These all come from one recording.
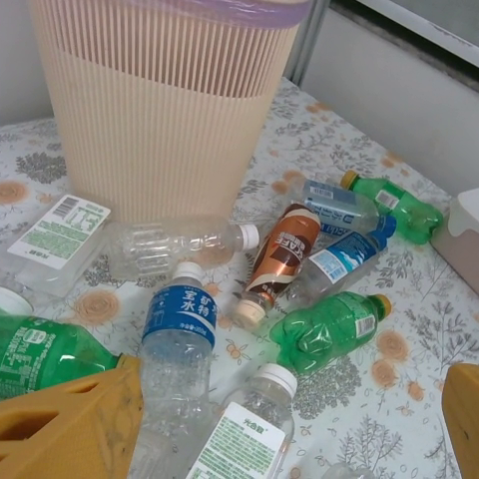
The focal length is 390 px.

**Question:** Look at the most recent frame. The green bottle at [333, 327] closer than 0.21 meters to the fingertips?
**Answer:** no

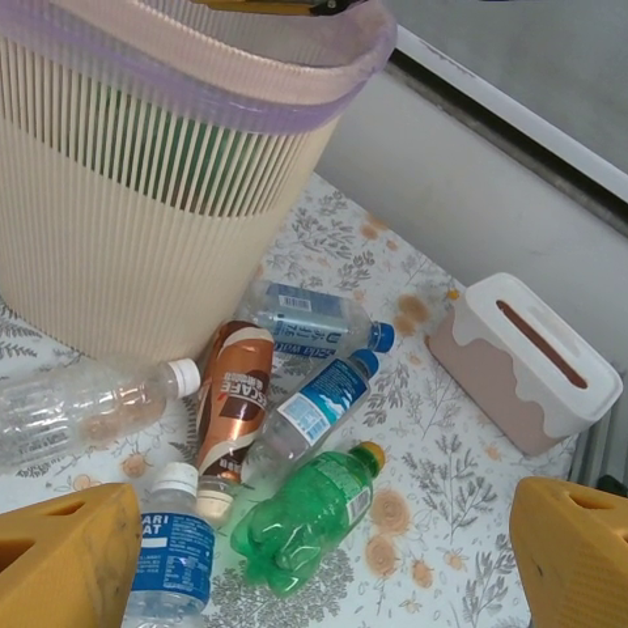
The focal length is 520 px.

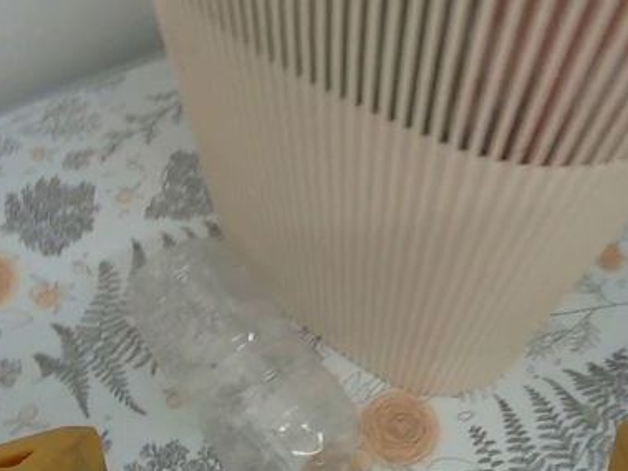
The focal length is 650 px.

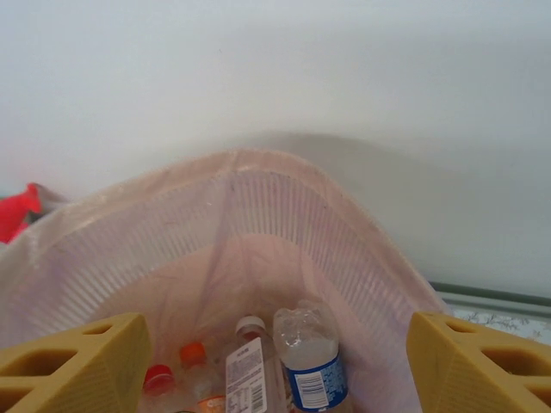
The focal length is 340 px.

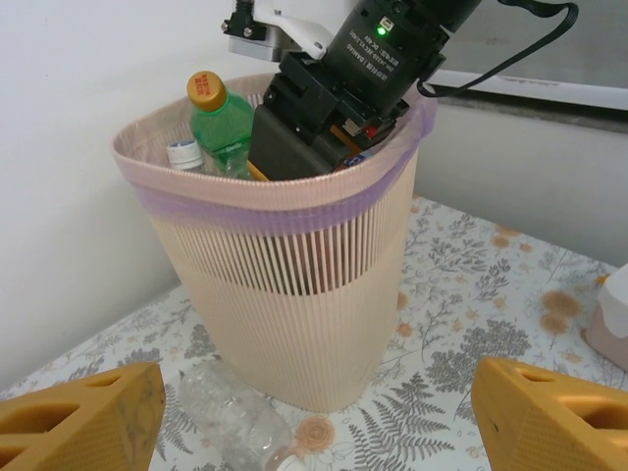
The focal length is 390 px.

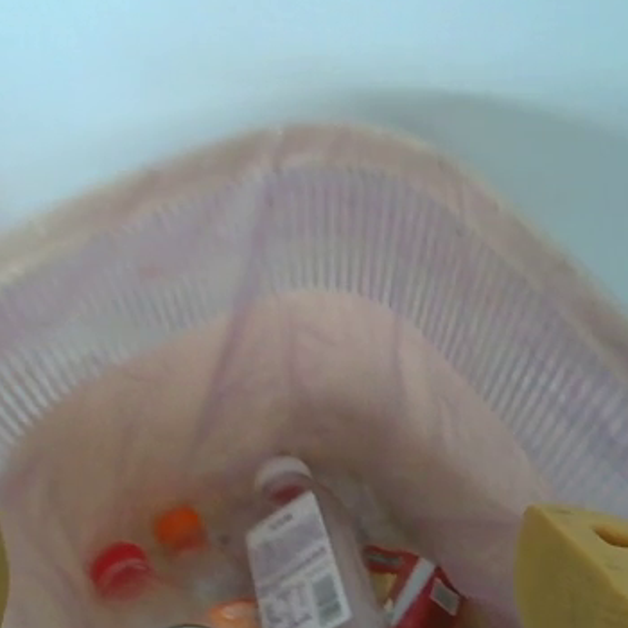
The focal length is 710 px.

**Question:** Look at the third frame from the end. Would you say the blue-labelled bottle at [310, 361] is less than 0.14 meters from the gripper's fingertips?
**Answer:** no

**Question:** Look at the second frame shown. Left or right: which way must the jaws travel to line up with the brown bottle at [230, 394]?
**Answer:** left

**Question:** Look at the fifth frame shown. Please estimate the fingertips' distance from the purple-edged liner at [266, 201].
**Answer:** 0.159 meters

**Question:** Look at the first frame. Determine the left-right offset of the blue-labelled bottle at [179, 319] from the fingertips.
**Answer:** 0.094 meters left

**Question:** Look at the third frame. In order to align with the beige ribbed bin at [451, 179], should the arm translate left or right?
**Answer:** right

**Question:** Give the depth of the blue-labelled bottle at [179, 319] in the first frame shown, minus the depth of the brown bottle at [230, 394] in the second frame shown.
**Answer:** -0.068 meters

